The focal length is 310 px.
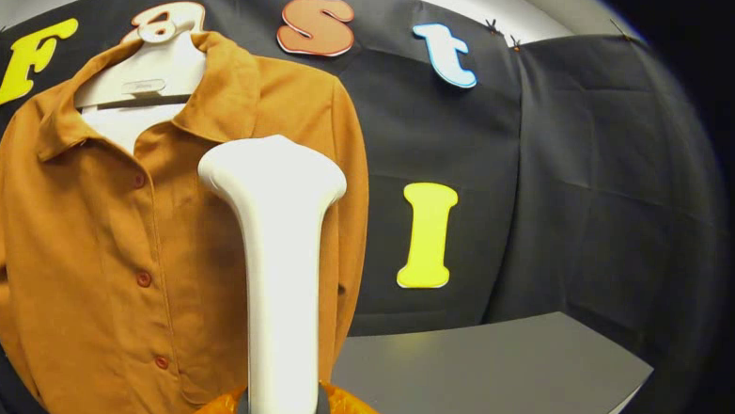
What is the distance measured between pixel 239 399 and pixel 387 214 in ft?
2.226

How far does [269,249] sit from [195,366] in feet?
0.675

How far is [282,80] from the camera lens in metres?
0.268

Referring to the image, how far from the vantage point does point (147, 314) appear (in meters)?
0.201

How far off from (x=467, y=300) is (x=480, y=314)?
0.103 meters

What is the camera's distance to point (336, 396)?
0.347ft

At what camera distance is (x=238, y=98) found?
23.4 cm

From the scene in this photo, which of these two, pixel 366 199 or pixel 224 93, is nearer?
pixel 224 93

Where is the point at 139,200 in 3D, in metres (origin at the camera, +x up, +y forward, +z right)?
(0.014, 0.205, -0.186)

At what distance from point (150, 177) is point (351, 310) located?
0.760 ft

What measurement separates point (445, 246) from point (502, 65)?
0.762 metres

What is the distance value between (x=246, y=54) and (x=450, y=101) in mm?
683

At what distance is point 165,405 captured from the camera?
19.1cm

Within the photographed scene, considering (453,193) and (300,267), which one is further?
(453,193)

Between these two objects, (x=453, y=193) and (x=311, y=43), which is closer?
(x=311, y=43)

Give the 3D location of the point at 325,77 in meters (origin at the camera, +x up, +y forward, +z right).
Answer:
(0.155, 0.294, -0.034)

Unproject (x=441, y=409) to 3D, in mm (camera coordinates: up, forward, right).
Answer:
(-231, 251, 95)

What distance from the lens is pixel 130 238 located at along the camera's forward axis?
0.659 feet

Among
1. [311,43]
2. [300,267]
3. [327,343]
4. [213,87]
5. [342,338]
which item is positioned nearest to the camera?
[300,267]

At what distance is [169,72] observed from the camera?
0.233 m

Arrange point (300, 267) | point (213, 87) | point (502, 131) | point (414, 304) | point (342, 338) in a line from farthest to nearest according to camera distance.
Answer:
point (502, 131) → point (414, 304) → point (342, 338) → point (213, 87) → point (300, 267)

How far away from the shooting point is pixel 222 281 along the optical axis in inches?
8.99

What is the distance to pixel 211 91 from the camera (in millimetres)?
220
